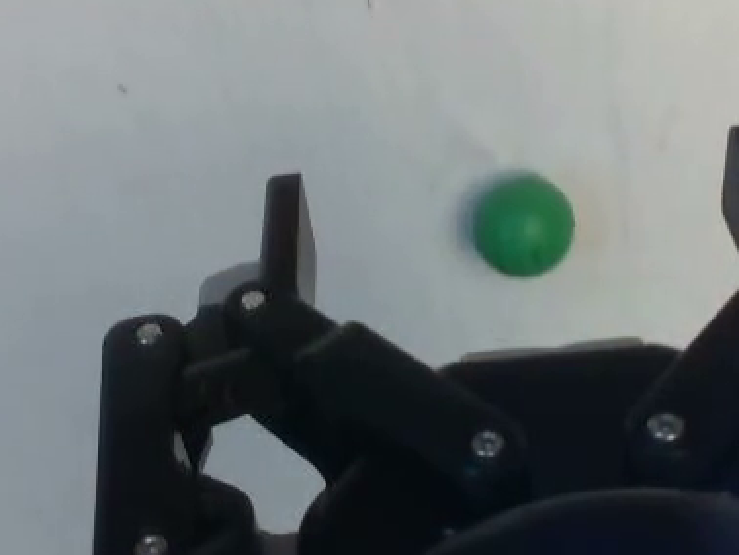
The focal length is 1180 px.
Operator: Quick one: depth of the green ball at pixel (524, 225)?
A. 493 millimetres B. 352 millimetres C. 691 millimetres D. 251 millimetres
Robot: A.
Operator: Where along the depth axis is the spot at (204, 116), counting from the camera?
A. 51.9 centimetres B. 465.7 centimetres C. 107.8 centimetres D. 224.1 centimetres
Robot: A.
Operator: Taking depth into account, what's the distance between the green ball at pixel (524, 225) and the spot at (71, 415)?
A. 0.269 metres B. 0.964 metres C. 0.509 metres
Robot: A.
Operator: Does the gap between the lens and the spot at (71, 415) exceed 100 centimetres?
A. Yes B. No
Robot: B.
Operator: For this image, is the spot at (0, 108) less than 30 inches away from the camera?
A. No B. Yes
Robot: B.
